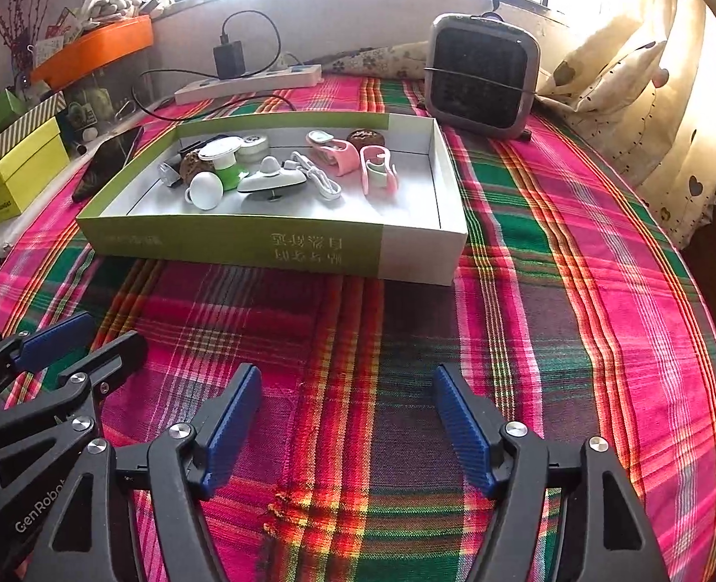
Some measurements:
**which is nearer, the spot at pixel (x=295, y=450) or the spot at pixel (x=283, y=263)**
It looks like the spot at pixel (x=295, y=450) is nearer.

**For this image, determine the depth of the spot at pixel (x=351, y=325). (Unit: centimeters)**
It's roughly 14.0cm from the lens.

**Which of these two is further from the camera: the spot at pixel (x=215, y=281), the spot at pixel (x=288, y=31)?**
The spot at pixel (x=288, y=31) is the farther one.

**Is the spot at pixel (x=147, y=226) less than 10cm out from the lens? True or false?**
False

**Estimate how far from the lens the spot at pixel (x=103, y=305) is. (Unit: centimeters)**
The camera is 14.2cm from the spot at pixel (x=103, y=305).

